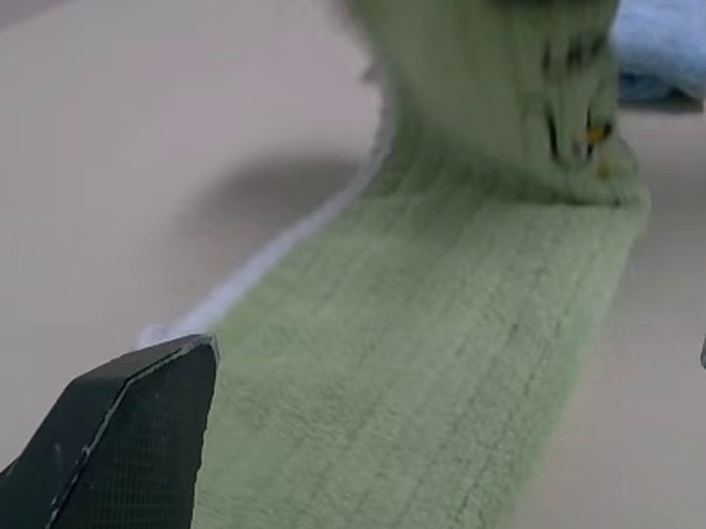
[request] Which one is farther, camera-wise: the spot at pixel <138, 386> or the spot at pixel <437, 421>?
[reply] The spot at pixel <437, 421>
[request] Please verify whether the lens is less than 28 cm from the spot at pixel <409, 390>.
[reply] Yes
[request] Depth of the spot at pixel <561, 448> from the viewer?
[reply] 17.7 cm
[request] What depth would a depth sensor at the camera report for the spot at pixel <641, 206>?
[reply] 26.5 cm
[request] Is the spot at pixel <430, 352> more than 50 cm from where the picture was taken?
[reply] No
